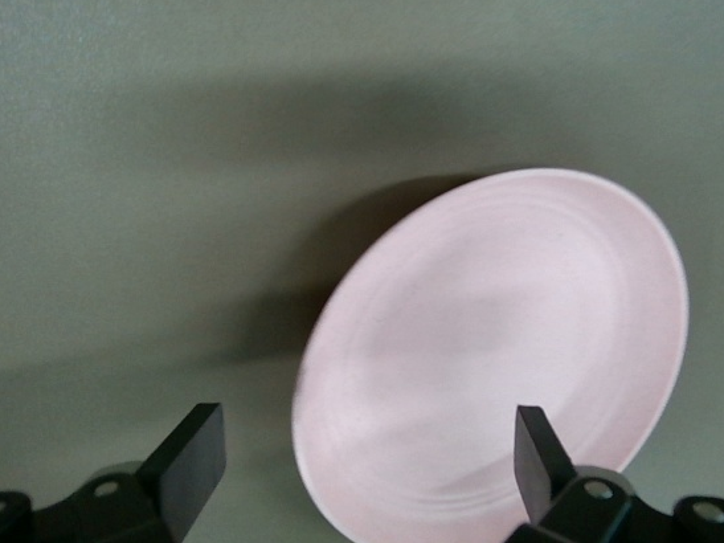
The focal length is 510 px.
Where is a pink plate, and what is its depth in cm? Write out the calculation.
Position in the image: (503, 345)
Edges: (301, 477), (673, 243)
Size in the image = √((673 − 301)² + (477 − 243)²) = 439 px
True size ≈ 19.7 cm
Depth = focal length × true size ÷ size in the image = 510 × 19.7 ÷ 439 = 22.9 cm
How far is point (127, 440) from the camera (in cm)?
21.0
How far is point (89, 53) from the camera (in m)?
0.170
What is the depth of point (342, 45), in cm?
19.5
